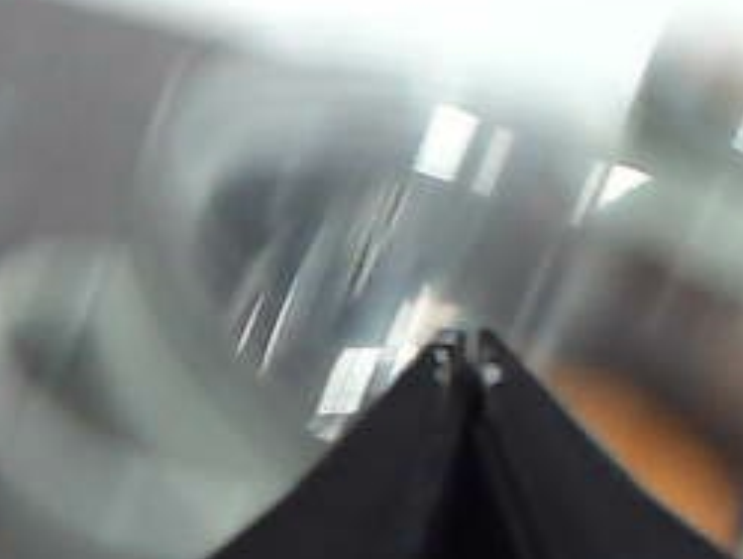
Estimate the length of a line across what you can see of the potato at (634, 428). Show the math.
Real span ≈ 5.8 cm
Endpoints: (568, 367), (739, 524)
Span in pixels = √((739 − 568)² + (524 − 367)²) = 232 px
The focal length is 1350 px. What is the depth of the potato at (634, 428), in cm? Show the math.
Distance = focal length × real span ÷ span in pixels = 1350 × 5.8 ÷ 232 = 33.8 cm
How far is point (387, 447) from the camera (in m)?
0.104
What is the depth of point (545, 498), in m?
0.095
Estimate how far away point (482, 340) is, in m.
0.135
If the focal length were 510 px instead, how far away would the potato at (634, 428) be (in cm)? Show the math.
Distance = focal length × real span ÷ span in pixels = 510 × 5.8 ÷ 232 = 12.8 cm
